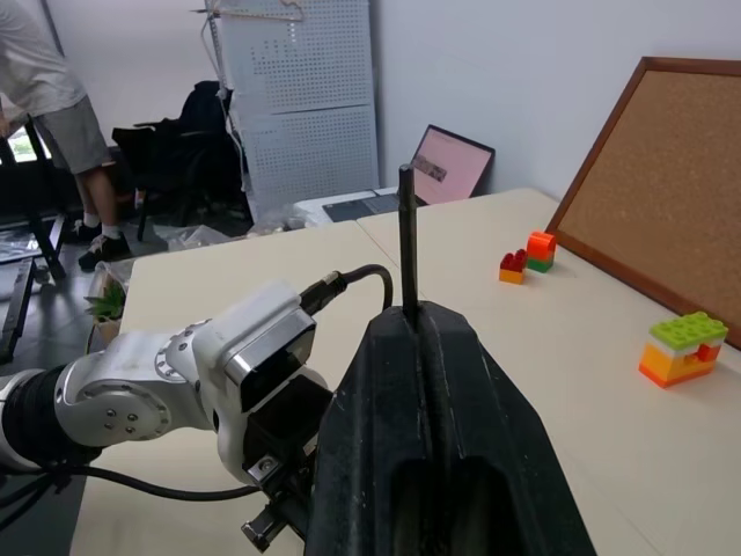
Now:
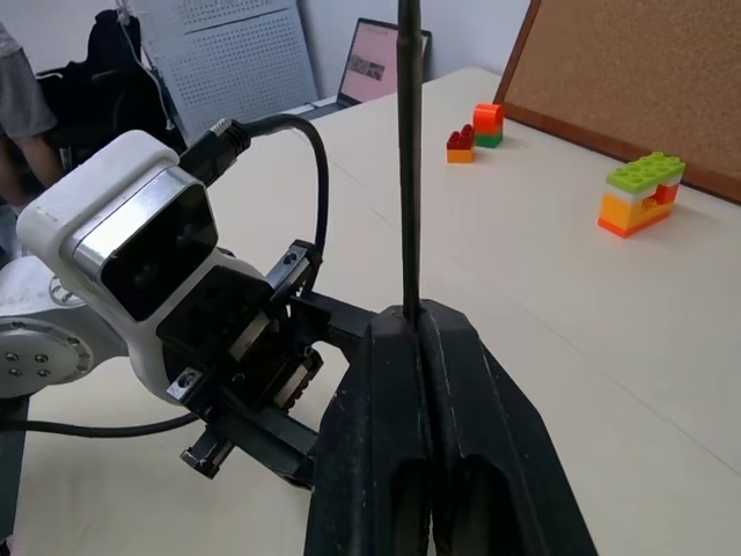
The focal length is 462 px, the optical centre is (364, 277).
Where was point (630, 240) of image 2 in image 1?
[669, 391]
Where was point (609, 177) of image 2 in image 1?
[653, 329]
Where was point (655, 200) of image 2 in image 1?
[697, 358]
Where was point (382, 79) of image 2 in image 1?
[443, 182]
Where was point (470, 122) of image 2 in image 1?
[524, 247]
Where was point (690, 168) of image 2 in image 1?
[735, 330]
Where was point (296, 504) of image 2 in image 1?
out of view
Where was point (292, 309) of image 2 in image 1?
hidden
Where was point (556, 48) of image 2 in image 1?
[612, 192]
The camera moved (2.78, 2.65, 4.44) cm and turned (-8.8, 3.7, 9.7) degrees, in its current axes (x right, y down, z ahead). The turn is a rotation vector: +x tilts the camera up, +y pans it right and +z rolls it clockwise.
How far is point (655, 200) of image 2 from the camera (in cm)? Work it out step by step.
In image 1: (697, 358)
Lens distortion: small
With the camera's turn undone = (697, 358) rotated by (8.8, -3.7, -9.7) degrees = (655, 233)
Disparity in y = 233 − 200 = 33 px
Pixels from centre = 233 − 277 = -44 px
Depth = (focal length × move down − pixels from centre × move ahead) / disparity = (462 × 2.65 − (-44) × 4.44) / 33 = (1224.3 − (-195.36)) / 33 = 1419.66 / 33 = 43.0 cm
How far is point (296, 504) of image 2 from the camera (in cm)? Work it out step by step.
In image 1: out of view, so can't triangulate
Estimated depth ≈ 27.1 cm
